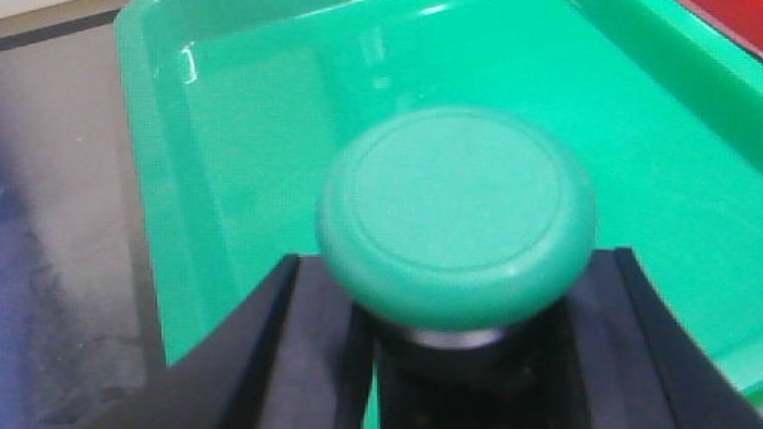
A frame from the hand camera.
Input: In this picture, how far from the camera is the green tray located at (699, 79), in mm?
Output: It's roughly 340 millimeters from the lens.
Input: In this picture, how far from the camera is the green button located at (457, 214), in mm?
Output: It's roughly 90 millimeters from the lens.
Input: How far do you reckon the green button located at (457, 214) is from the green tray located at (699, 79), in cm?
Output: 27.5 centimeters or so.
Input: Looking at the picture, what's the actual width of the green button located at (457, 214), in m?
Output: 0.034 meters wide.
